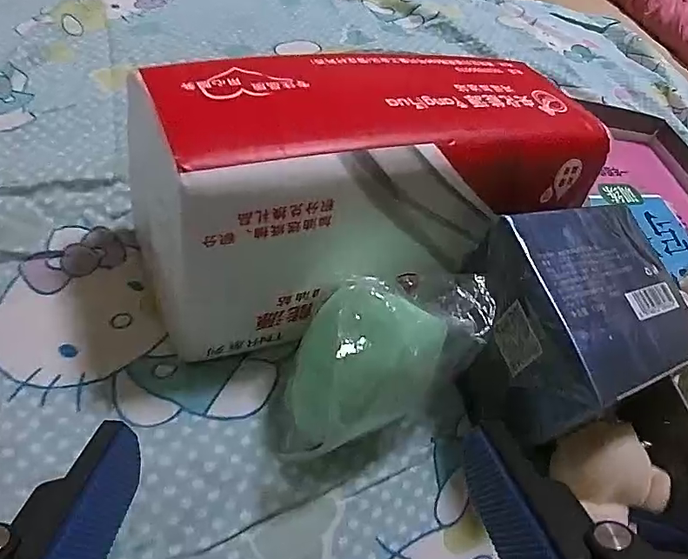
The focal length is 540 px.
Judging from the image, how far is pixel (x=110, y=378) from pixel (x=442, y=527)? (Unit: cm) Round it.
That's roughly 13 cm.
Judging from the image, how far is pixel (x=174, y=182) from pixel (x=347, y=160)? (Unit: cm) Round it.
That's roughly 5 cm.
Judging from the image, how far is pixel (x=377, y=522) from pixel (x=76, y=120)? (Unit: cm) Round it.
That's roughly 23 cm.
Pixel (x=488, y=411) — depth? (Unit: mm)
194 mm, roughly.
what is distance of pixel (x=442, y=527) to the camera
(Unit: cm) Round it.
Around 17 cm.
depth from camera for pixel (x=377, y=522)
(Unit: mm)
The depth is 167 mm.
